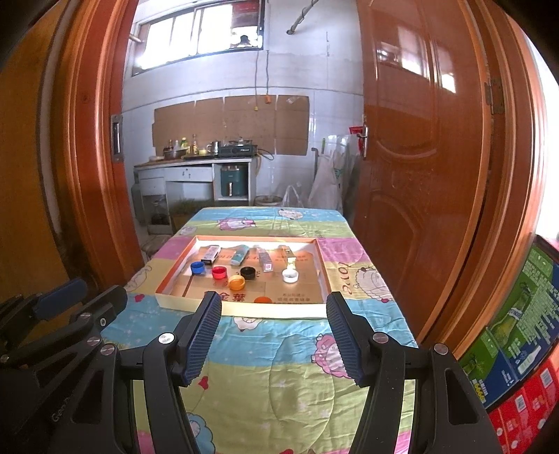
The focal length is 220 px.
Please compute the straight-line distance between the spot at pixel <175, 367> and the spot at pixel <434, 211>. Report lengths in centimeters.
71.2
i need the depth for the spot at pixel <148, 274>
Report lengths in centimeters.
41.0
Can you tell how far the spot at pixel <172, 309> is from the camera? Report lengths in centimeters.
33.0
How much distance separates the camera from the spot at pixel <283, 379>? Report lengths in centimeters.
22.9
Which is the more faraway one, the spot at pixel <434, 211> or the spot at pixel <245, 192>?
spot at pixel <245, 192>
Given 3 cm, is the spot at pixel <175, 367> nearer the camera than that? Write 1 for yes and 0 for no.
0
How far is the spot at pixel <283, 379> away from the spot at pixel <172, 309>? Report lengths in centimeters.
22.0
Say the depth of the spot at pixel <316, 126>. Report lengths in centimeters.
201.6
